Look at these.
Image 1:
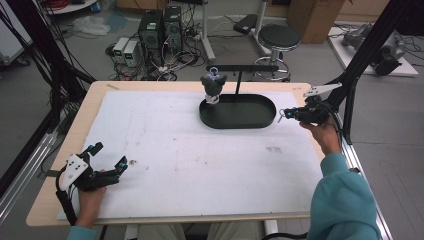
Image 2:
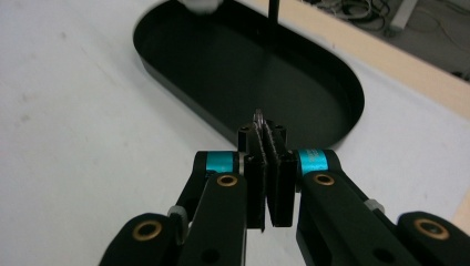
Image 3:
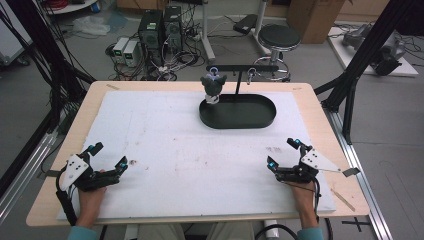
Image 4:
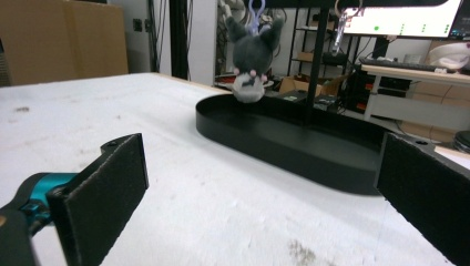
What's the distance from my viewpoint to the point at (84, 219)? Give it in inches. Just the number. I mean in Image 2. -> 8.4
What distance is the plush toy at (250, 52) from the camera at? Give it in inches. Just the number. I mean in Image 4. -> 13.8
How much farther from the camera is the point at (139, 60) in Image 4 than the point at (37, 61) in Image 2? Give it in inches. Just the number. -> 72.5
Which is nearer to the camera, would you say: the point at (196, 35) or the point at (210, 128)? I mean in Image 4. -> point at (210, 128)
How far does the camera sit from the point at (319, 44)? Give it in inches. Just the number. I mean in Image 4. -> 12.9
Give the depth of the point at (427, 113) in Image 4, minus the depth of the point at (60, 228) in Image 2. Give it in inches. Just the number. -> 50.6
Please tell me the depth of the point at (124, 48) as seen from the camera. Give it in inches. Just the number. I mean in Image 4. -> 74.6
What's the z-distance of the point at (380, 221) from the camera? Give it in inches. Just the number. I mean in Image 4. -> 7.9
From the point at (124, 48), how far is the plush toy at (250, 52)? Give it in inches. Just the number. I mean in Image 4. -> 73.5
